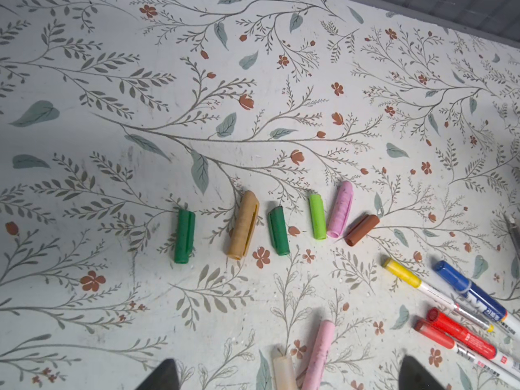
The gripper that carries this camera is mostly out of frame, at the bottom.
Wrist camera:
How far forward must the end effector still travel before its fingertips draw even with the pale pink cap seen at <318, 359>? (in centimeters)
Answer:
9.0 cm more.
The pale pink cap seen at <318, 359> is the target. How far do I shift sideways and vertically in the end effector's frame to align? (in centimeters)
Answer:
Move 2.7 cm right and 11.1 cm down.
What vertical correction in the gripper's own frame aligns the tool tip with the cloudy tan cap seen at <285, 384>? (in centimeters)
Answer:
Shift 12.0 cm down.
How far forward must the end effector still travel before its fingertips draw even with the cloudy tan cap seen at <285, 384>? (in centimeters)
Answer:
7.7 cm along the approach axis.
